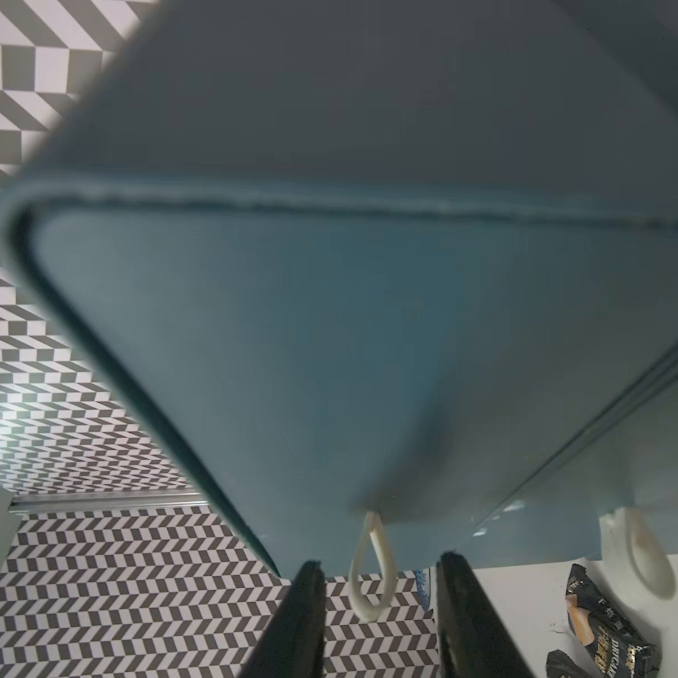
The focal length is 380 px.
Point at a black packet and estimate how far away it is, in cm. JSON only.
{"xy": [595, 615], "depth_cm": 25.9}
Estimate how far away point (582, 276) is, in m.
0.043
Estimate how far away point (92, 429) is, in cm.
60.2
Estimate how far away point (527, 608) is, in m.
0.359
